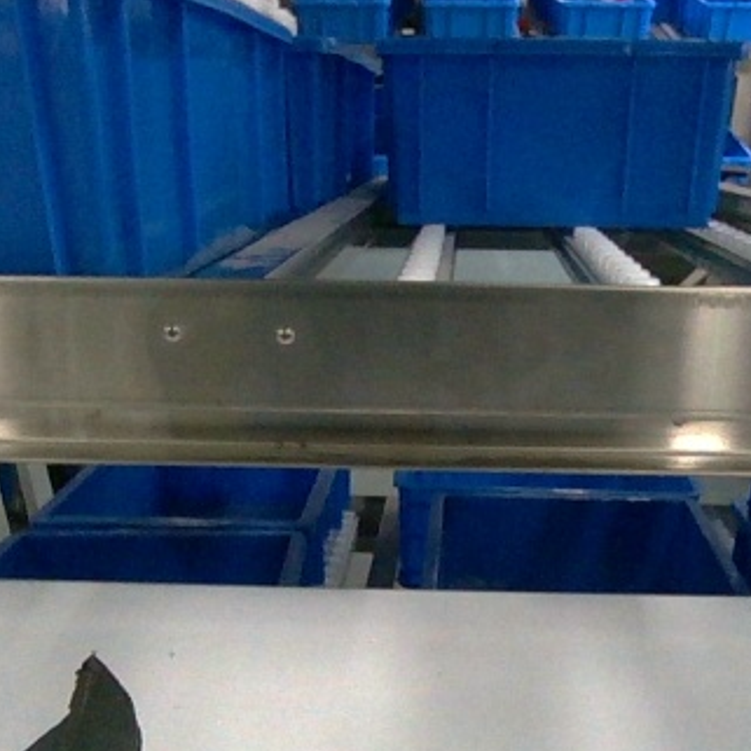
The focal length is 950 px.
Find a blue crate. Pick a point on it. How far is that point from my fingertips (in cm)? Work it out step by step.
Where the fingertips would meet: pixel (537, 719), depth: about 10.0 cm
Blue crate: pixel (485, 115), depth: about 87.8 cm
Ahead = object depth - fingertip depth = 87.8 - 10.0 = 77.8 cm
Right of the fingertips: about 1.9 cm
Down from the fingertips: about -38.6 cm
Distance = sqrt(ahead^2 + right^2 + down^2) = sqrt(77.8^2 + 1.9^2 + (-38.6)^2) = 86.9 cm
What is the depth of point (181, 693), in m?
0.477
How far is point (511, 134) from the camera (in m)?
0.887
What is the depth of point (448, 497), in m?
1.186
